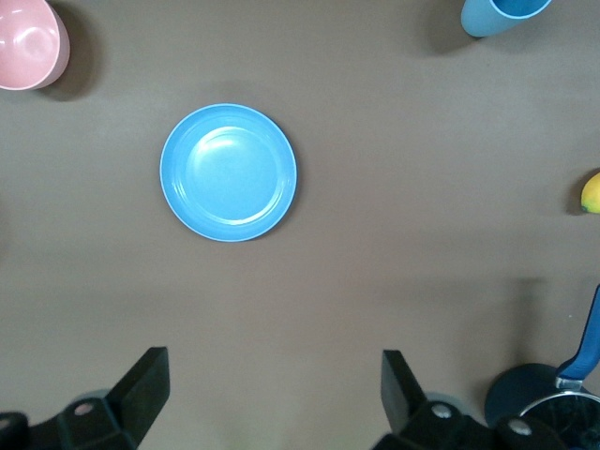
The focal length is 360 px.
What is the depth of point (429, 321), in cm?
58.3
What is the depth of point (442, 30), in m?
0.506
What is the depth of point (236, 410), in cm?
62.3
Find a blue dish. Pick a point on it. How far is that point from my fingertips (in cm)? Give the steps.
Where the fingertips would meet: at (278, 358), depth ≈ 16.4 cm
Blue dish: at (228, 172), depth ≈ 54.6 cm
Ahead = object depth − fingertip depth = 54.6 − 16.4 = 38.2 cm
Right of the fingertips ≈ -10.1 cm
Down from the fingertips ≈ -14.0 cm
Distance = √(ahead² + right² + down²) = √(38.2² + (-10.1)² + (-14.0)²) = 41.9 cm
